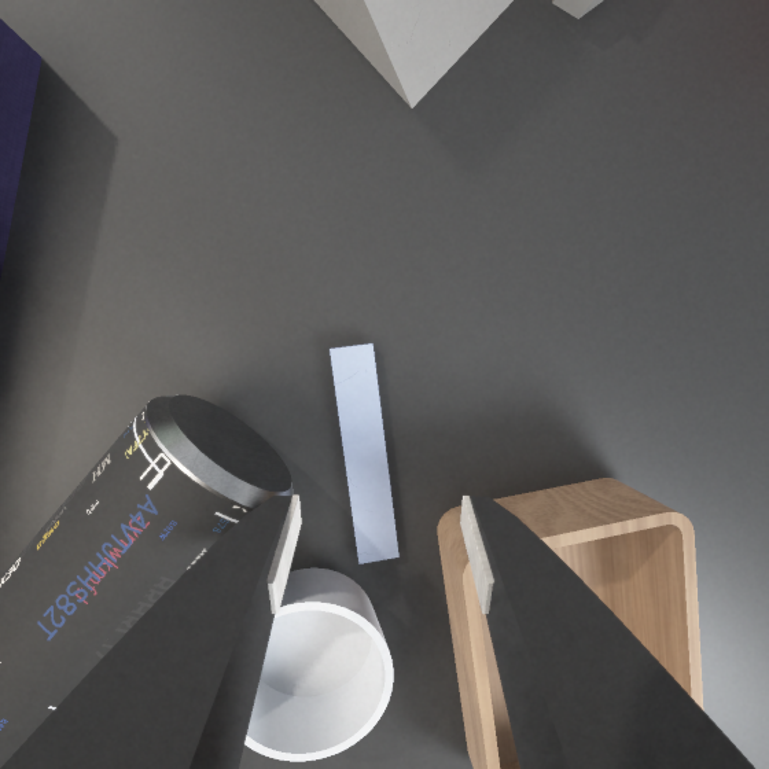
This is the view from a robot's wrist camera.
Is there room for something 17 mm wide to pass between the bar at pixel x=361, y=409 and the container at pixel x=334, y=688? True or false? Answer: false
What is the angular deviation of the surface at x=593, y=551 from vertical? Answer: 90 deg
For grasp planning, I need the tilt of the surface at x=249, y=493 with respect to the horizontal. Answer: 54 deg
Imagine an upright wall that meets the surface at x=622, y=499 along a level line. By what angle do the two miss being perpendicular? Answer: 90 deg
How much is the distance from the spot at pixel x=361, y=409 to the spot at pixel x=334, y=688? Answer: 112 mm
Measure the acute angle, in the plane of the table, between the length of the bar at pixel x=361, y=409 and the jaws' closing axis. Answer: 83 deg
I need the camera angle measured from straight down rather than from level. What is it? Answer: 10 deg
